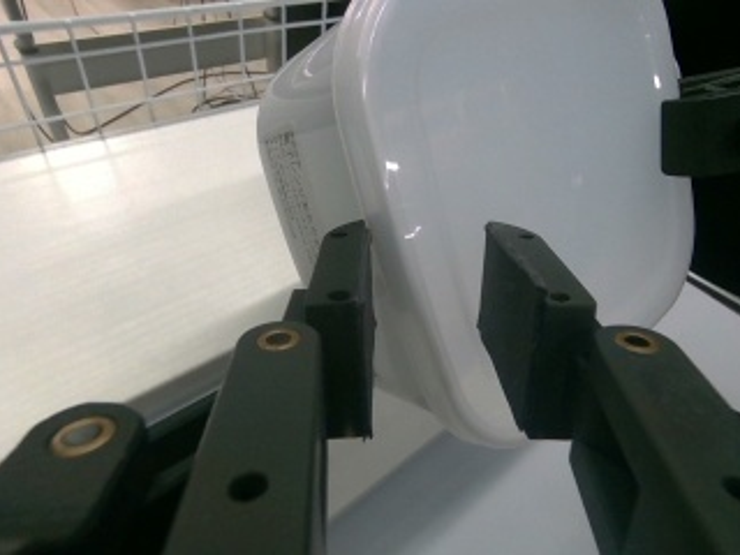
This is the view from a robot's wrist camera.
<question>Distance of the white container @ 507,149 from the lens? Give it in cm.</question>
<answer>14.0 cm</answer>
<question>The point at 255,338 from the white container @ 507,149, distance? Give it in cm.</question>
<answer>9.9 cm</answer>
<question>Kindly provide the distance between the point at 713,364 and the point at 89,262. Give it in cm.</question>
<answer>48.9 cm</answer>
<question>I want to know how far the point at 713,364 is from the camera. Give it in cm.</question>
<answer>43.5 cm</answer>
